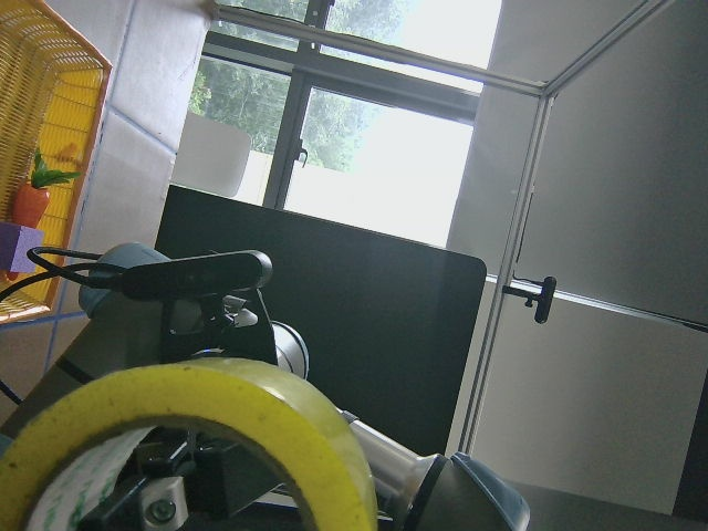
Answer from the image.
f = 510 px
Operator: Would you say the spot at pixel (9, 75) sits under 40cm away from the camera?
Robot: nope
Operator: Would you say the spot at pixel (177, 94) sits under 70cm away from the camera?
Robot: nope
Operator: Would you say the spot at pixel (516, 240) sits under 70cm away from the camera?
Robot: nope
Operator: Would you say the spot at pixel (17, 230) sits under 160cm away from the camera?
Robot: yep
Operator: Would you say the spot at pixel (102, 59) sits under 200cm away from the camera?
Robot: yep
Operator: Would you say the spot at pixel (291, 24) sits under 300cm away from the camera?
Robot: yep
